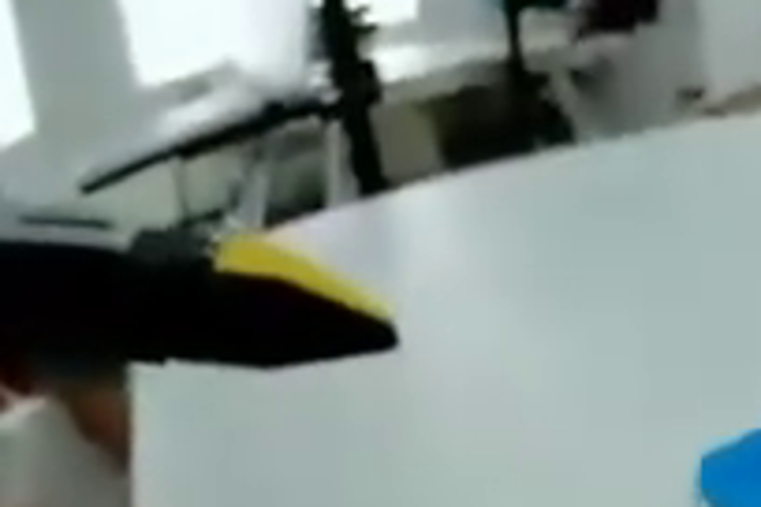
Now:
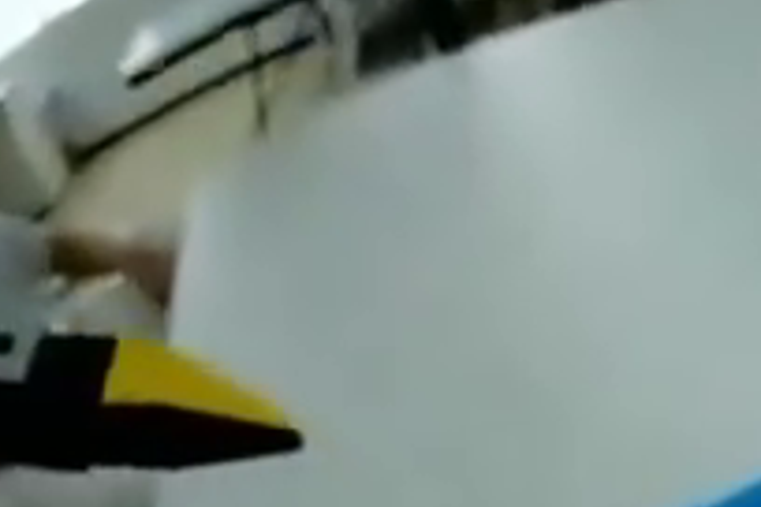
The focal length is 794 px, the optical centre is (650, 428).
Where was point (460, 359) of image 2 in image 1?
[447, 409]
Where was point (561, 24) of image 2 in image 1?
[493, 169]
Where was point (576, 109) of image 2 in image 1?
[522, 231]
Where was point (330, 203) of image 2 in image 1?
hidden
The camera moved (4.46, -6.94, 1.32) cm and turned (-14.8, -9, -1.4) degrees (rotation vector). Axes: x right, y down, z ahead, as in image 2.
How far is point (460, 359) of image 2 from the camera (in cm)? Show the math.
In image 1: (447, 409)
Lens distortion: small
With the camera's turn undone = (447, 409) rotated by (14.8, 9, 1.4) degrees = (574, 197)
Disparity in y = 197 - 359 = -162 px
Pixels from centre = 197 - 428 = -231 px
Depth = (focal length × move down - pixels from centre × move ahead) / disparity = (794 × (-6.94) - (-231) × 1.32) / (-162) = (-5510.36 - (-304.92)) / (-162) = -5205.44 / (-162) = 32.1 cm
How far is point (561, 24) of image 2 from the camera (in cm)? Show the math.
In image 1: (493, 169)
Lens distortion: too large to triangulate
Estimated depth ≈ 62.9 cm
